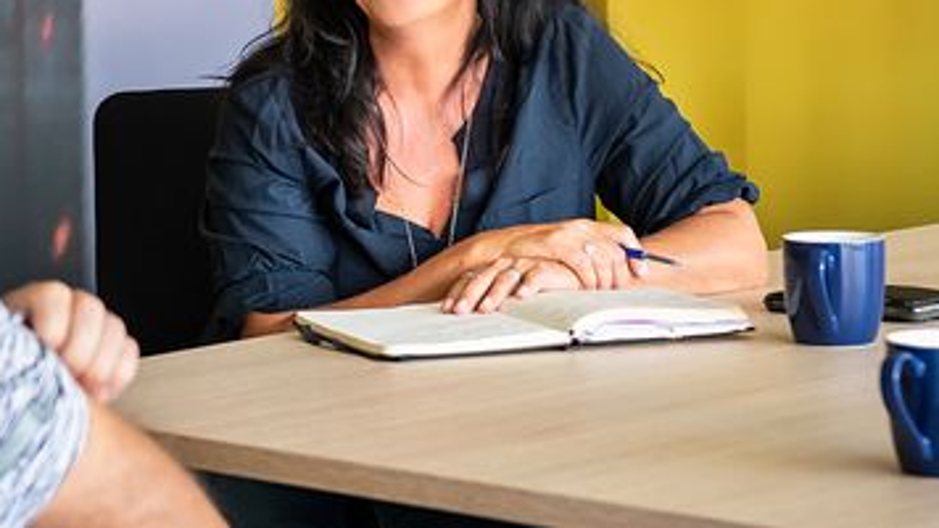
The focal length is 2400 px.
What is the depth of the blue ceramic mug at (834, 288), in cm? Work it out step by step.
Edge pixels: (834, 230), (834, 346)
Real span ≈ 10.6 cm
Span in the image = 346 - 230 = 116 px
Depth = focal length × real span / span in the image = 2400 × 10.6 / 116 = 219.3 cm
